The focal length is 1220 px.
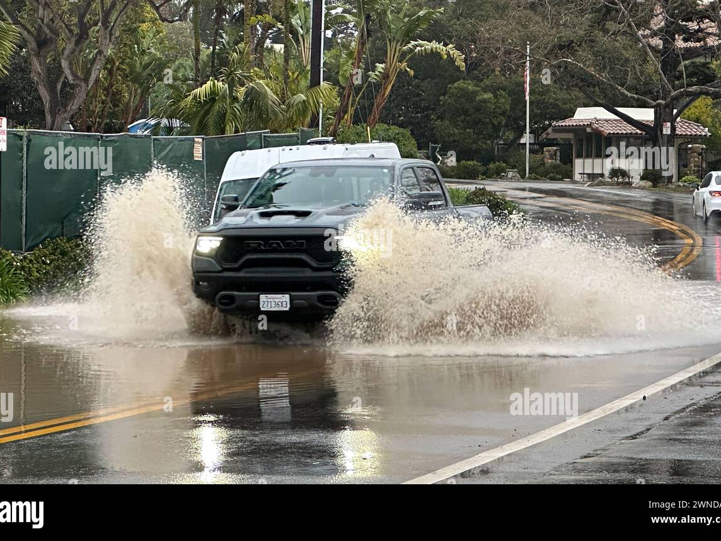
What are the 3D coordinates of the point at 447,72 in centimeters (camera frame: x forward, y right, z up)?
(7920, 562, 1282)

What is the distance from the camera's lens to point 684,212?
37458mm

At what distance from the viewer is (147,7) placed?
4976 cm

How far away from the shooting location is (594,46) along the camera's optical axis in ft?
182

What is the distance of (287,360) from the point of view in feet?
40.0

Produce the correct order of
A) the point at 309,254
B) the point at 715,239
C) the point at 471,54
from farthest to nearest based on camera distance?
the point at 471,54 → the point at 715,239 → the point at 309,254

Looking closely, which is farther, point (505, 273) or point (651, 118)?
point (651, 118)

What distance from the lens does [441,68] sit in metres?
79.7

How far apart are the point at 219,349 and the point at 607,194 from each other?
1399 inches

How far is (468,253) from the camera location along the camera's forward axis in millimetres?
13151

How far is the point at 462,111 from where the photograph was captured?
7383cm

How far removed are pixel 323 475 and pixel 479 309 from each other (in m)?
6.07

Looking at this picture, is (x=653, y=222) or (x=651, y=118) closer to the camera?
(x=653, y=222)

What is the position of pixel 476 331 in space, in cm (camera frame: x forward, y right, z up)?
(1298, 123, -65)

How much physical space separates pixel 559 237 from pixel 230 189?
6.86m

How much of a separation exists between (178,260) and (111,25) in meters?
19.6

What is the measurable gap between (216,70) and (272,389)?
4599 cm

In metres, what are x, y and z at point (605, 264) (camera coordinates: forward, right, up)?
(14.58, 2.92, 0.07)

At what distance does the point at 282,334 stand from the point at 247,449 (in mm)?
5943

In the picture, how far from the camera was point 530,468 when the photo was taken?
7.27m

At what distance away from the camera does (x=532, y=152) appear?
255ft
